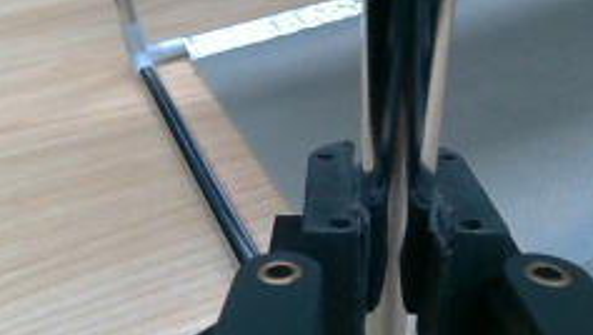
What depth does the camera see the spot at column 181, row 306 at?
19.2 cm or so.
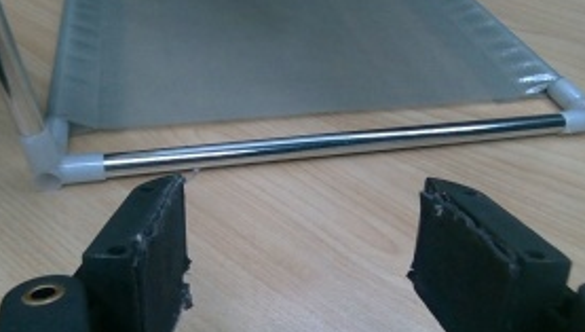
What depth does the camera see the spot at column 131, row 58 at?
24.9 cm or so.
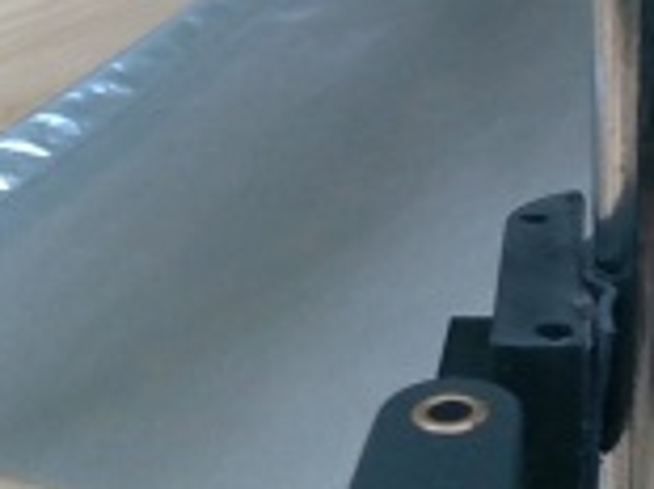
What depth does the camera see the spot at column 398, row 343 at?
24.6 cm or so.
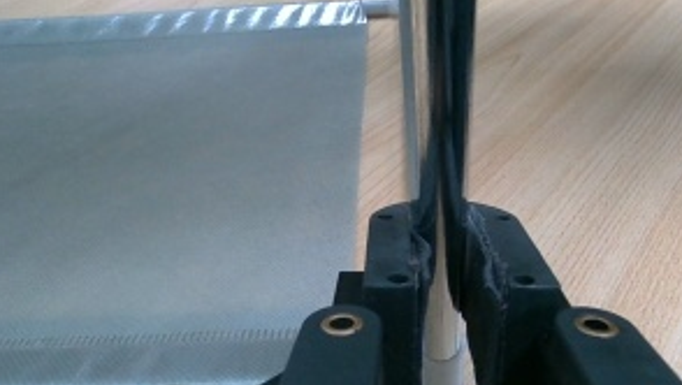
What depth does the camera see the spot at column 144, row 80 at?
29.6 cm or so.
